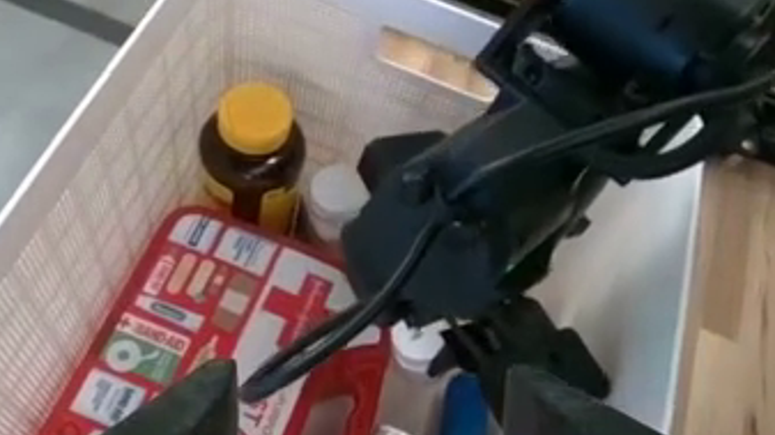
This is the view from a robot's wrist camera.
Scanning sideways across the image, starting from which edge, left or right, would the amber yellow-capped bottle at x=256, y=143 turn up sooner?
Left
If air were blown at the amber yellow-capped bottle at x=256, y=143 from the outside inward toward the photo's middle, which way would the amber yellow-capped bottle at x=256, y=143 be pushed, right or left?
Right
